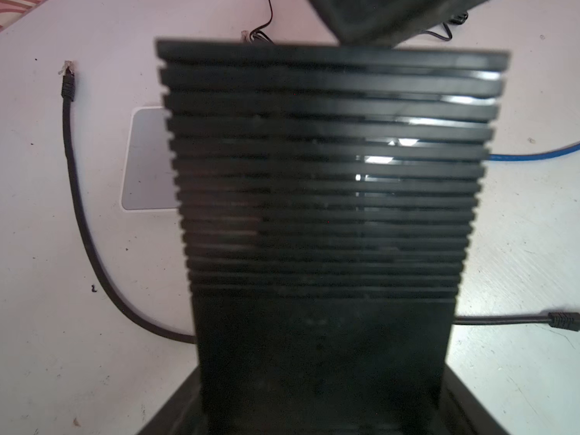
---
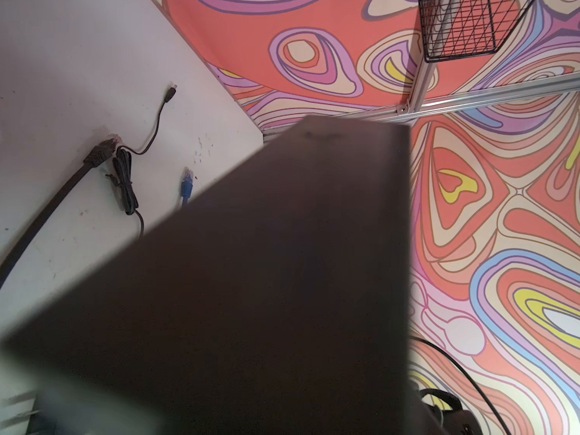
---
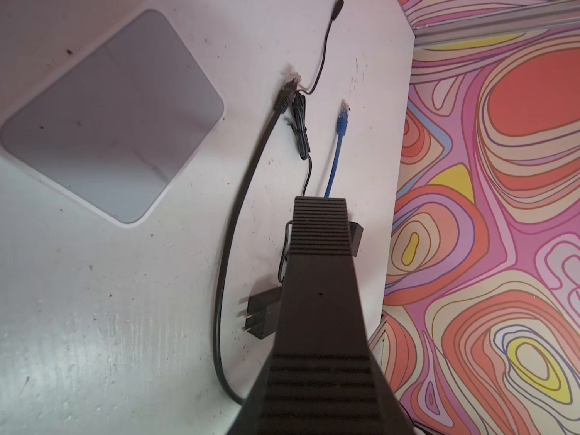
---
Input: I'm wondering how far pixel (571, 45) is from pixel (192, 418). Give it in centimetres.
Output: I'd say 85.8cm.
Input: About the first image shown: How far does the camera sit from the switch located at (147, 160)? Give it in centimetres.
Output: The depth is 26.9cm.
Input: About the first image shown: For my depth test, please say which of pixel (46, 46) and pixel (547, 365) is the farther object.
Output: pixel (46, 46)
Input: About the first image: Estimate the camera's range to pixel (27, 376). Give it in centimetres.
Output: That's 26.7cm.
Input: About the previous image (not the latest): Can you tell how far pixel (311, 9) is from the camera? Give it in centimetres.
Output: Close to 45.2cm.
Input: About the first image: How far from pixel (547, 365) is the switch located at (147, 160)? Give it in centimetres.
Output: It's about 40.8cm.
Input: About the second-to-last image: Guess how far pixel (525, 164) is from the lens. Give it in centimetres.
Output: I'd say 61.8cm.
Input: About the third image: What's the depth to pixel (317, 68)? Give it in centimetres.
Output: That's 30.6cm.
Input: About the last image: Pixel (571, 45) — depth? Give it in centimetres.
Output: Maybe 46.0cm.
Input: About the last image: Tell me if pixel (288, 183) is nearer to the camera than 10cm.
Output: No
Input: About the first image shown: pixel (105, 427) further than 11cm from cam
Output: Yes
